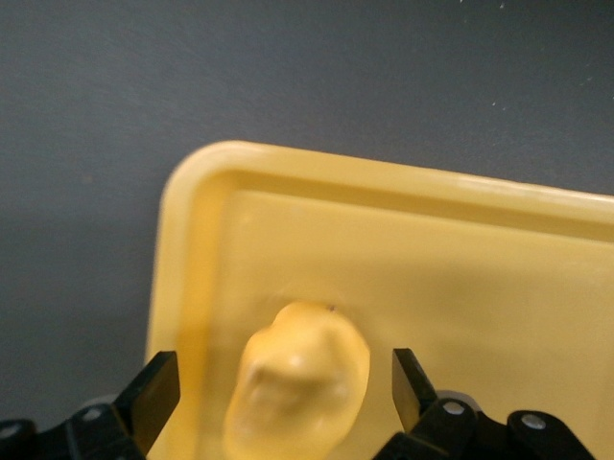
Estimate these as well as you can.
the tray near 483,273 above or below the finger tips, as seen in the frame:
above
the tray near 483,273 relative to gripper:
11cm right, 3cm up and 6cm forward
